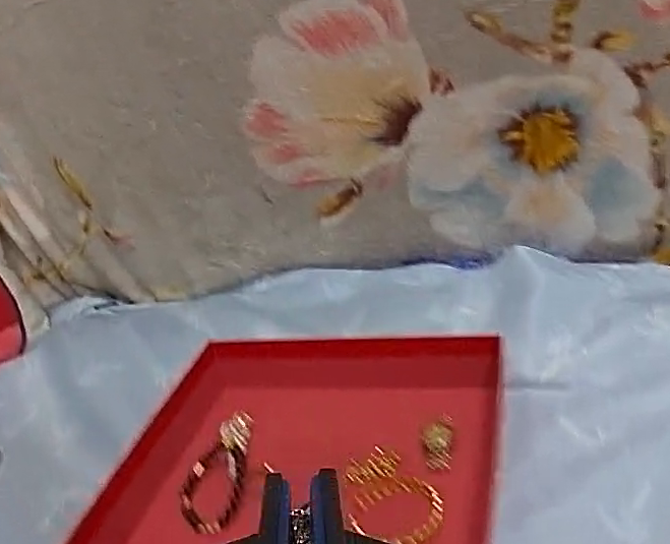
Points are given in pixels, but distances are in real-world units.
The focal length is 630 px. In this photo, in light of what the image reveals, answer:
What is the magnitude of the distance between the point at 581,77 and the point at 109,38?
0.41 meters

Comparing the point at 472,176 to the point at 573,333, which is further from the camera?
the point at 472,176

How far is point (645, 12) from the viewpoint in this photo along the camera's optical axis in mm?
411

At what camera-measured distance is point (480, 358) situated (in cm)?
45.7

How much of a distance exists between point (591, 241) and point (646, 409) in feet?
0.66

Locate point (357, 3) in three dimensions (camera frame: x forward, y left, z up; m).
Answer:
(0.470, -0.020, 0.214)

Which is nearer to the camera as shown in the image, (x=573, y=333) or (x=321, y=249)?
(x=573, y=333)

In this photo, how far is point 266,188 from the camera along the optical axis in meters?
0.60

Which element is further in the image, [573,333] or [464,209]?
[464,209]

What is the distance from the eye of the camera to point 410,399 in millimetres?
473

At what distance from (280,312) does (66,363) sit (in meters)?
0.23

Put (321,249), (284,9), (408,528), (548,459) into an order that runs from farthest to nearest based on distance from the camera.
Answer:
(321,249) → (284,9) → (548,459) → (408,528)

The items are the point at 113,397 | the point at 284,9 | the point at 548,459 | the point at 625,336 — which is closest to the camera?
the point at 548,459

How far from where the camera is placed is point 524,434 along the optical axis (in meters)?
0.41

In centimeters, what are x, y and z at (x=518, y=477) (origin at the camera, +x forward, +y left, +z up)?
(37.8, -11.9, -13.0)

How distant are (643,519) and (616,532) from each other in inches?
0.81

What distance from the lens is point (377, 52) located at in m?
0.49

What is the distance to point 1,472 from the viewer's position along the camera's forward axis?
0.47 meters

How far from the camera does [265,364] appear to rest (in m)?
0.51

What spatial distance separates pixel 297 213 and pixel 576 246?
0.27 m

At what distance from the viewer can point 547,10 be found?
0.43 m

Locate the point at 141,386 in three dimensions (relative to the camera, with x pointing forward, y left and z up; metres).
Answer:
(0.543, 0.174, -0.102)

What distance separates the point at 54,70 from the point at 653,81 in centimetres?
54.7
